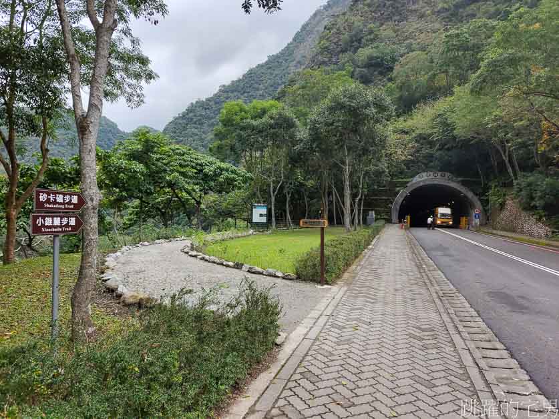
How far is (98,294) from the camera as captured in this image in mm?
7129

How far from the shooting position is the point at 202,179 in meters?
23.5

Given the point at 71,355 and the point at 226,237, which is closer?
the point at 71,355

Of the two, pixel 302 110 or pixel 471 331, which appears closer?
pixel 471 331

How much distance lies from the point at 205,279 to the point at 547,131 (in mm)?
23271

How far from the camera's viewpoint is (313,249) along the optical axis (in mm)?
9562

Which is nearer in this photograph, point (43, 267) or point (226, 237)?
point (43, 267)

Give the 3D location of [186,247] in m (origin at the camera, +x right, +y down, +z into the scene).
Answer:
(-4.25, 1.76, 15.38)

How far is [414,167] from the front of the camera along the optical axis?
137 feet

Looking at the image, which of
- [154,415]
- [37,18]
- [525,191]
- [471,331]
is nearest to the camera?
[154,415]

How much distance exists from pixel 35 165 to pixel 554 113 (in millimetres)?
25182

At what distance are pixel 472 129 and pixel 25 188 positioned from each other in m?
30.4

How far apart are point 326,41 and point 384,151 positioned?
5327 centimetres

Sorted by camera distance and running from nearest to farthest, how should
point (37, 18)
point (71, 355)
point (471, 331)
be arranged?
point (71, 355) → point (471, 331) → point (37, 18)

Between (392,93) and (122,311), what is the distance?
52.8 meters

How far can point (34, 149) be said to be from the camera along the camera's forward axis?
20266 millimetres

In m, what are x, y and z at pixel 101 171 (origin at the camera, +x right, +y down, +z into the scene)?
(-8.65, -1.83, 16.31)

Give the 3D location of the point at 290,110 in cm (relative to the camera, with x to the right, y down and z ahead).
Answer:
(88, -815, 2764)

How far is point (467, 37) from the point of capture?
3975cm

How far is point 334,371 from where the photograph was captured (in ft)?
12.1

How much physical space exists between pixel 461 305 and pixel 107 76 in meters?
10.1

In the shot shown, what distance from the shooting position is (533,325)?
17.3 ft

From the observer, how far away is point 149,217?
89.0ft
